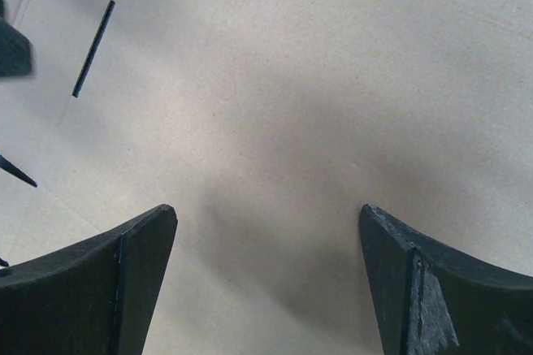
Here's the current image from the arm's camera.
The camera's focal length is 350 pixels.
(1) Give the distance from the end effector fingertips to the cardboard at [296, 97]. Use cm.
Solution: 5.6
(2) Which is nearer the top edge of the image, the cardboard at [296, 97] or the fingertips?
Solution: the cardboard at [296, 97]
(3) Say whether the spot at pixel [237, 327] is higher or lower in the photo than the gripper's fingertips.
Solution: lower
